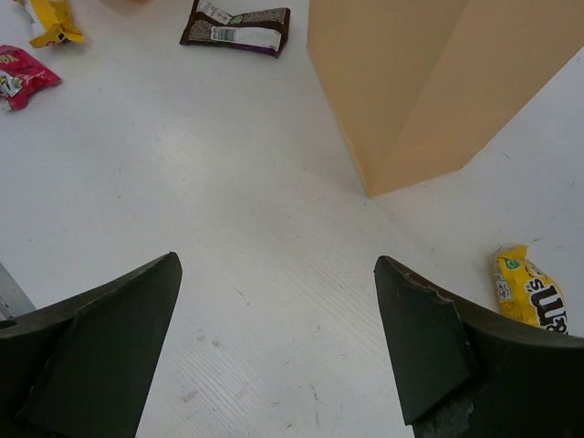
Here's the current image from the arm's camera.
The yellow packet seen at [530, 297], left or right of the fingertips, and how much? A rough figure will do. -> Should be 21 cm right.
How much farther forward along the tool axis is the yellow packet seen at [530, 297] than the fingertips? A rough figure will do. -> Still 7 cm.
